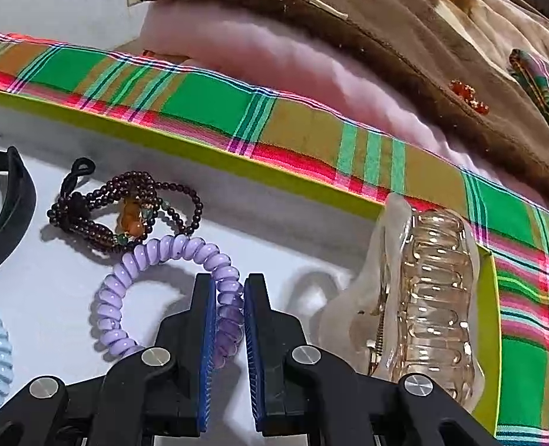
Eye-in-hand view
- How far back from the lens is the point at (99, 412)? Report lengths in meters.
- 0.058 m
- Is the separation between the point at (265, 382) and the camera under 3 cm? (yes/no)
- no
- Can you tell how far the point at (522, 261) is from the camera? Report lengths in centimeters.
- 17.7 cm
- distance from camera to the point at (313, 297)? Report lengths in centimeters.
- 14.4 cm
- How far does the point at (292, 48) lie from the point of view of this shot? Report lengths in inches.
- 11.6 in
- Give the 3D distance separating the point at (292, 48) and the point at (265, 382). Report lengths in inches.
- 11.4 in
